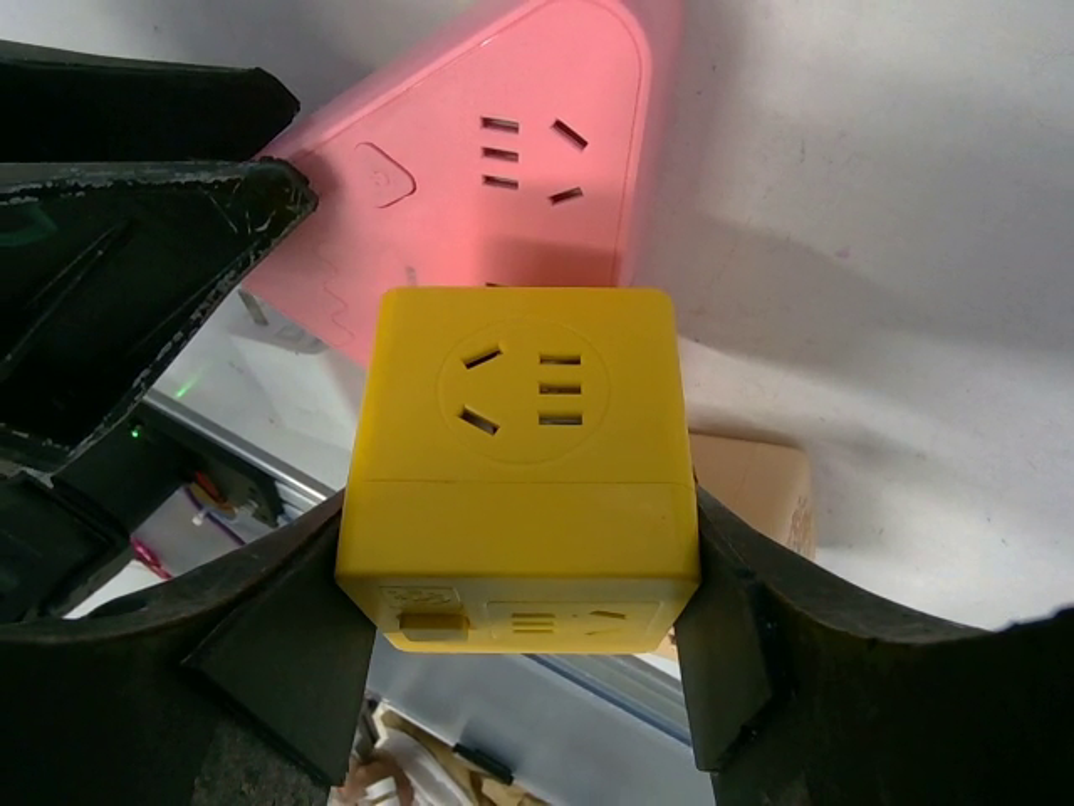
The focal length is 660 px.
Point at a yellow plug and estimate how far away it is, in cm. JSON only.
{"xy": [521, 511], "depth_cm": 10.5}
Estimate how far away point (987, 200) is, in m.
0.129
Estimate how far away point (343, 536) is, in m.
0.103
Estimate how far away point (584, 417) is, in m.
0.114
